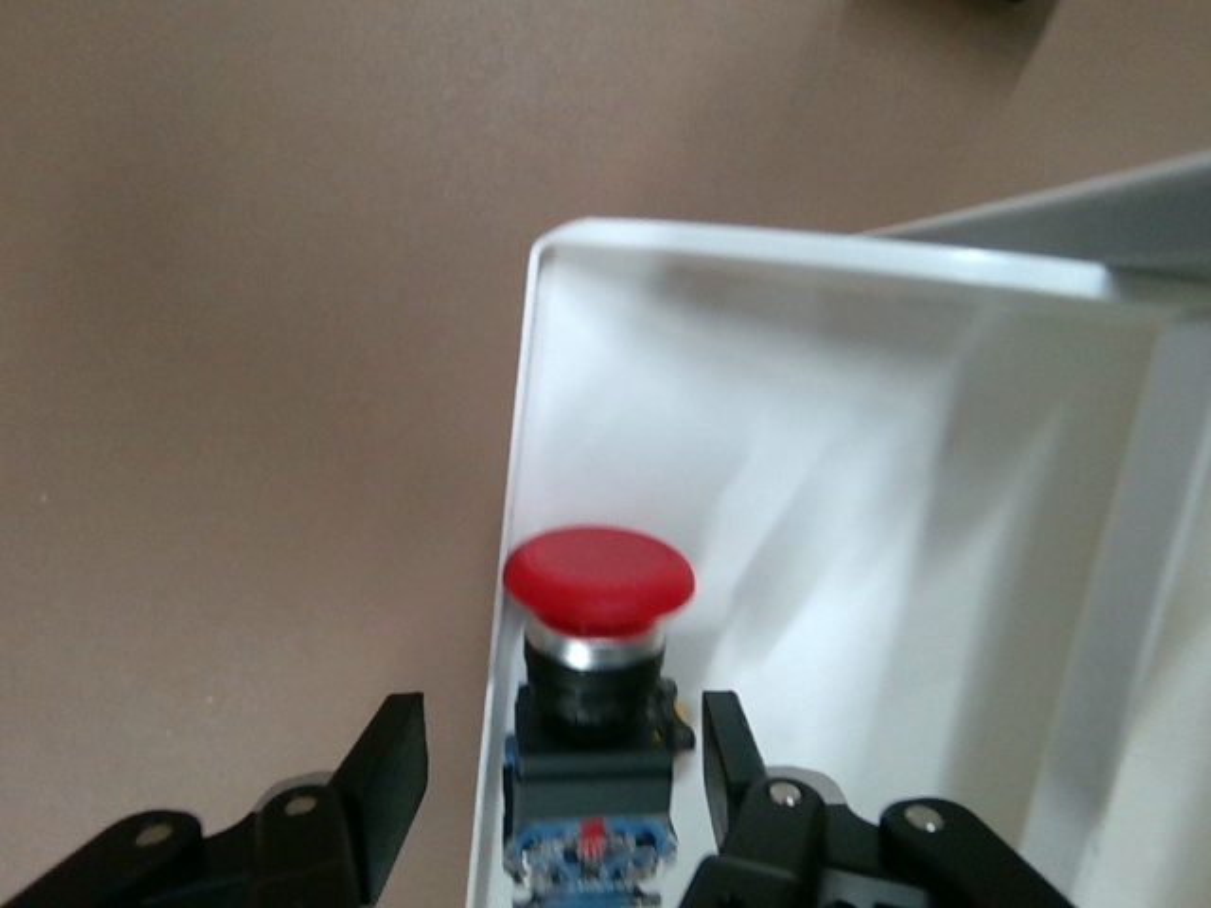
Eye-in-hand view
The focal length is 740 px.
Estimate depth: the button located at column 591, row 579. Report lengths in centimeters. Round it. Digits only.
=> 13
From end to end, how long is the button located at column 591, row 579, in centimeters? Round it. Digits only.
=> 4
